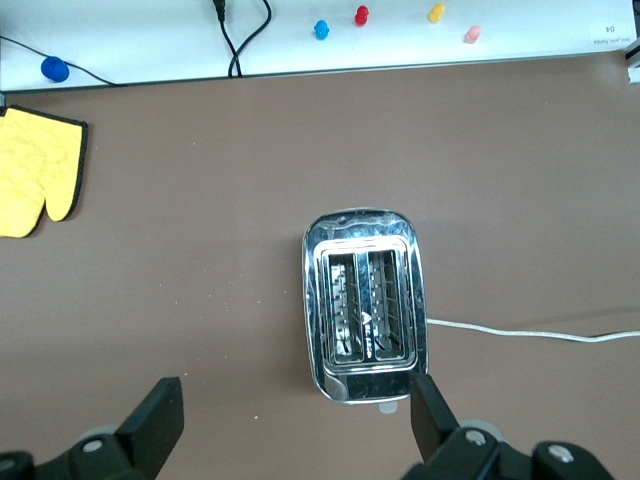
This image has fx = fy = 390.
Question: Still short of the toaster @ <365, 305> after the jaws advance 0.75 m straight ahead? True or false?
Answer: False

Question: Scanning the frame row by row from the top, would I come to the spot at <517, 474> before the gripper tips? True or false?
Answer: False.

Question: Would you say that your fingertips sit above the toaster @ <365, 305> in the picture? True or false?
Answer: False.

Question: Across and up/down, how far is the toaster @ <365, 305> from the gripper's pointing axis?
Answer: Shift 0.069 m to the right and 0.059 m down.

